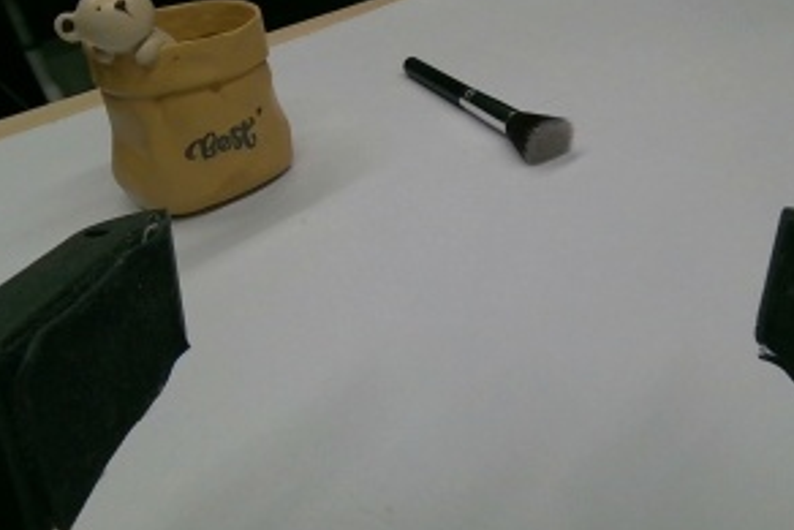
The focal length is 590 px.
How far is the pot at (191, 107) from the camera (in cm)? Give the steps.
True span ≈ 7.2 cm
Edge pixels: (107, 108), (266, 44)
Span in pixels = √((266 − 107)² + (108 − 44)²) = 171 px
Depth = focal length × true span / span in pixels = 590 × 7.2 / 171 = 24.8 cm
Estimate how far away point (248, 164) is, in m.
0.273
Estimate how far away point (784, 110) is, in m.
0.310
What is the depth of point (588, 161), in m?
0.280
